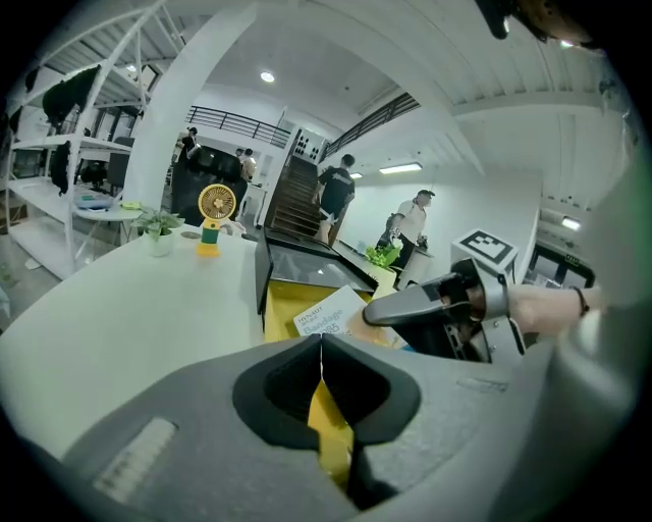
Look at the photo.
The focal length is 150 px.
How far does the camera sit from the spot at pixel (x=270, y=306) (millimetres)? Estimated at 164 mm.
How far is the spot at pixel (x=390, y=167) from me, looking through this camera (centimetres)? 288.8 cm or so.
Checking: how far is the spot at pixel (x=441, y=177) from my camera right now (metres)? Approximately 2.394 m.
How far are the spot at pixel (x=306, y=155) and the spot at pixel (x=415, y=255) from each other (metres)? Around 7.020 m.
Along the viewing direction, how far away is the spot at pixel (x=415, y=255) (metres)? The depth is 2.401 m.
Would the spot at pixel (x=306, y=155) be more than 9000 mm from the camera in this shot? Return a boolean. false
